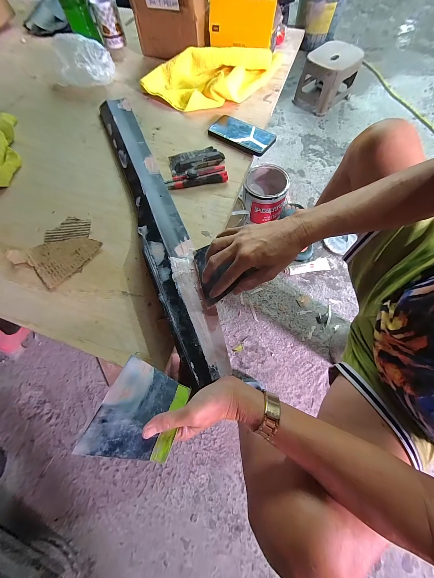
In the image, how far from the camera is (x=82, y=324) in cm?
36.5

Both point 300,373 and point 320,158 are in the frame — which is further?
point 320,158

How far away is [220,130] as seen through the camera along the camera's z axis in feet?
1.762

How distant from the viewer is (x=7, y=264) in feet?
1.361

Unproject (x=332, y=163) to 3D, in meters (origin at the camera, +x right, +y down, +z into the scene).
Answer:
(0.570, -0.621, 1.025)

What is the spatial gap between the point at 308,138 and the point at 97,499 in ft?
5.556

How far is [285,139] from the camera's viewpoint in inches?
42.94

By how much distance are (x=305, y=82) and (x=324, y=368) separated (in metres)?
1.498

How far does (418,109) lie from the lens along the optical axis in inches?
43.46

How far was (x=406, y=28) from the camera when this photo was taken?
140.7 centimetres

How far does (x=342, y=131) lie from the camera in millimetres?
1093

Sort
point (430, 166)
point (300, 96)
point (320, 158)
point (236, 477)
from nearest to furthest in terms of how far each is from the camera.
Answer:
point (430, 166) < point (236, 477) < point (320, 158) < point (300, 96)

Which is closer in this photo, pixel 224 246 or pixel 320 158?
pixel 224 246

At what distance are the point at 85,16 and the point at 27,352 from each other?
1.104 meters

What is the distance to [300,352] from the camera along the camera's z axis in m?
0.725

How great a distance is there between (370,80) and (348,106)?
267mm

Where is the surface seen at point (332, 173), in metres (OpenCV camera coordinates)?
(0.558, -0.563, 1.006)

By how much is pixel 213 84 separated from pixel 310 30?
1449 millimetres

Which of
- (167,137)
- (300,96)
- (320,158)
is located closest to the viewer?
(167,137)

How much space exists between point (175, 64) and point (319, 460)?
0.944 meters

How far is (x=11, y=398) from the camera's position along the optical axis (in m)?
0.731

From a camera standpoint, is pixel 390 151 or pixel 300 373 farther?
pixel 300 373

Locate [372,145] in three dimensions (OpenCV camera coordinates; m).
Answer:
(0.300, -0.277, 0.400)
